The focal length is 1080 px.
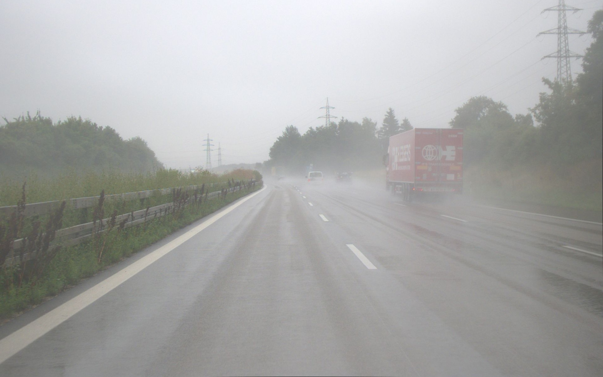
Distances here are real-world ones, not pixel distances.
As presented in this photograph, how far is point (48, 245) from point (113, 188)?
10121 mm

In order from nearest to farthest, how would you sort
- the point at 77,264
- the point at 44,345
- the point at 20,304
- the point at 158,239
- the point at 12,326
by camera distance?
the point at 44,345 < the point at 12,326 < the point at 20,304 < the point at 77,264 < the point at 158,239

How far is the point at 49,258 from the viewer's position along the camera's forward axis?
14.8m

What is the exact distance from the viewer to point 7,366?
861 centimetres

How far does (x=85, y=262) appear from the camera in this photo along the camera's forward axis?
15.7m

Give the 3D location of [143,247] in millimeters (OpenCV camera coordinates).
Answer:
(-3047, 1216, 21037)

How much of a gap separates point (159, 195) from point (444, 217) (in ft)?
101

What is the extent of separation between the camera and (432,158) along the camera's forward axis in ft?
184

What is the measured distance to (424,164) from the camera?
2216 inches

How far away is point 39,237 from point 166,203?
1662 centimetres

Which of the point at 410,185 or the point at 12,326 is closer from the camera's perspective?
the point at 12,326

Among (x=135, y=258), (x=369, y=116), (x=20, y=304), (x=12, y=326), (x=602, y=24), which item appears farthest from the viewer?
(x=602, y=24)

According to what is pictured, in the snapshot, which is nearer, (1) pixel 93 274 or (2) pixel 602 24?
(1) pixel 93 274

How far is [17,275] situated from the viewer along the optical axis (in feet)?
40.0

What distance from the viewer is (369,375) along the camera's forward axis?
8.14 meters

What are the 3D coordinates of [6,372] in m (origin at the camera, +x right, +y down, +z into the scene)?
(-2.26, 1.44, 8.29)

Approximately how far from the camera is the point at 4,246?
12.6m

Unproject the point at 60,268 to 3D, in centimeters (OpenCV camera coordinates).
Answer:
(-327, 114, 1472)

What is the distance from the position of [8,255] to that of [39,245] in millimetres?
1633

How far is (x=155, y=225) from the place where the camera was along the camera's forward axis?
25.3 m

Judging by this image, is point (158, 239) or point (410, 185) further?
point (410, 185)

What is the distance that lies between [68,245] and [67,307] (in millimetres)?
2908

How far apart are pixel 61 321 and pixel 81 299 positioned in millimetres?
1827
